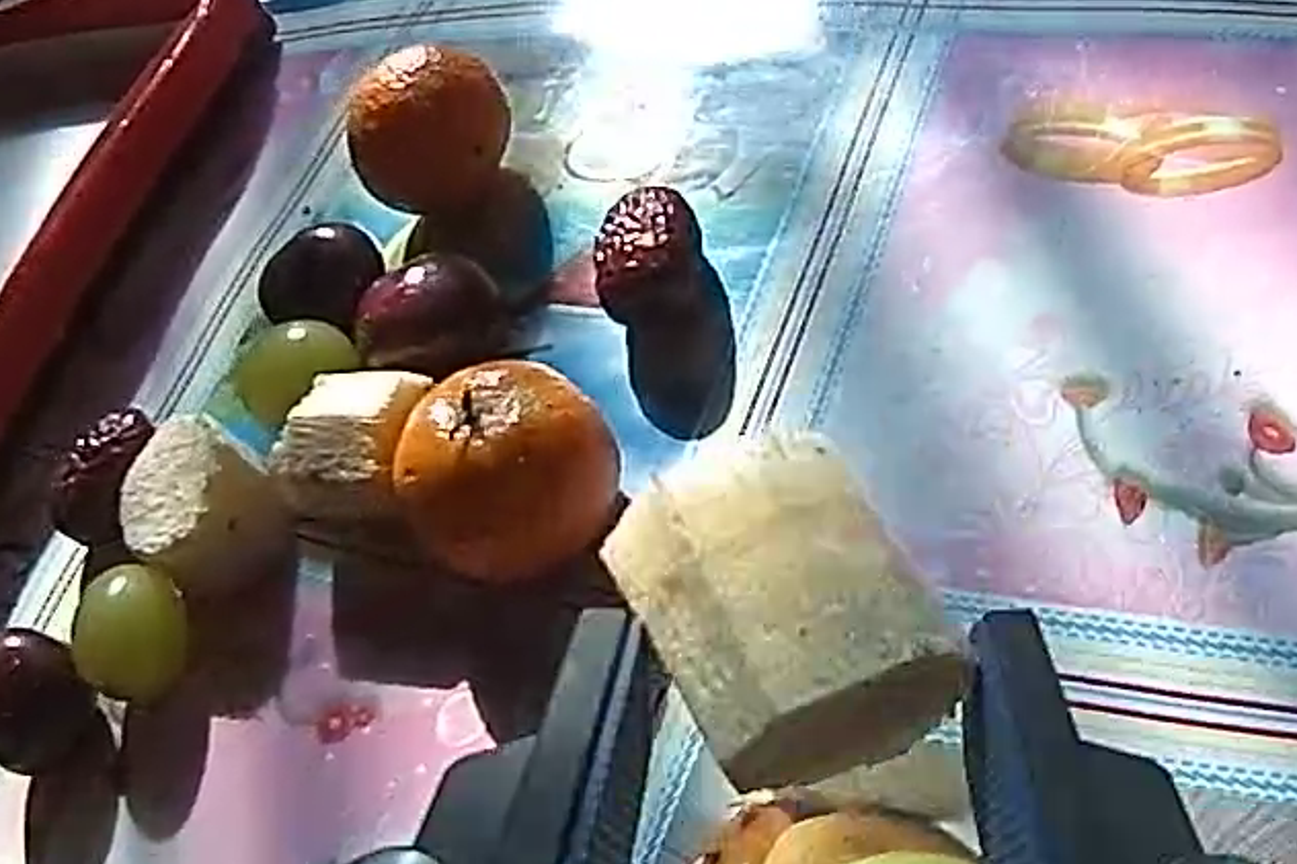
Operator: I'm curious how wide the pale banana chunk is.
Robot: 2.6 cm
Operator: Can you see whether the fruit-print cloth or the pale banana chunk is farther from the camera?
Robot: the fruit-print cloth
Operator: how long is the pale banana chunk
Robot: 3.7 cm
